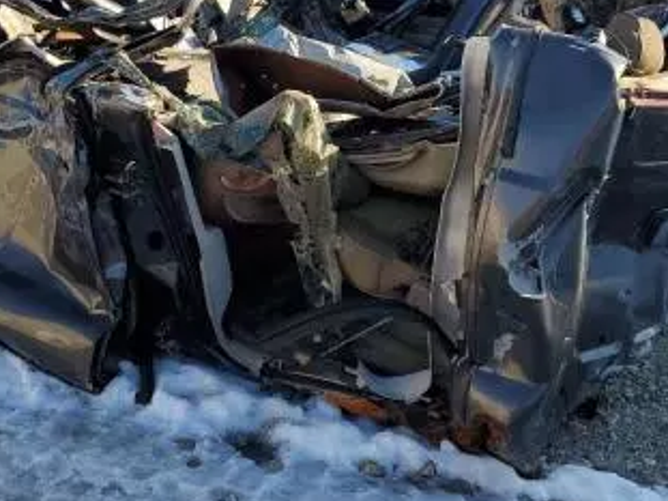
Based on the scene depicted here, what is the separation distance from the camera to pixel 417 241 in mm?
3117

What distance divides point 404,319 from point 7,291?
131 centimetres

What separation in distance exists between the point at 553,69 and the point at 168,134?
43.9 inches

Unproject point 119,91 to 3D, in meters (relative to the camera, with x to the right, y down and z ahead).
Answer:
(-0.62, -0.46, 3.16)

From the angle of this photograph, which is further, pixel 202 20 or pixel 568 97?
pixel 202 20

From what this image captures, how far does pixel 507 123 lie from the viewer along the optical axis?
260cm

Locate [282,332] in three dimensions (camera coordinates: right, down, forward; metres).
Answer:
(-0.15, 0.24, 3.23)

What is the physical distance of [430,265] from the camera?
3044 mm

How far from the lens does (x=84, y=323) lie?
10.9 feet

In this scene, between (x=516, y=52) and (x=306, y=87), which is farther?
(x=306, y=87)

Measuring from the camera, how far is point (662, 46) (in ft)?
10.2

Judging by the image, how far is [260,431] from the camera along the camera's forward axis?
3.28m

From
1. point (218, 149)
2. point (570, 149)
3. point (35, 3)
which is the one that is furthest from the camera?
point (35, 3)

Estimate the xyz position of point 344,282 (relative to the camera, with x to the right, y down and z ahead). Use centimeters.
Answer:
(3, 9, 319)

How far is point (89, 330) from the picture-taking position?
3315 mm

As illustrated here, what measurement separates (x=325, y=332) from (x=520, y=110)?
0.94m

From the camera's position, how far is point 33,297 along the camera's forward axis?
3.44 m

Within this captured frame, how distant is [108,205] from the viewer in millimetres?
3251

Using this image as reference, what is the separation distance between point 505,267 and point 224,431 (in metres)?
1.09

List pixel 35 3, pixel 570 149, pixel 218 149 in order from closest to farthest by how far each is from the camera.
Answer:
pixel 570 149
pixel 218 149
pixel 35 3

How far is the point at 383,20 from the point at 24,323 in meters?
2.56

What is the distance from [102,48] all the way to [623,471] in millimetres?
2015
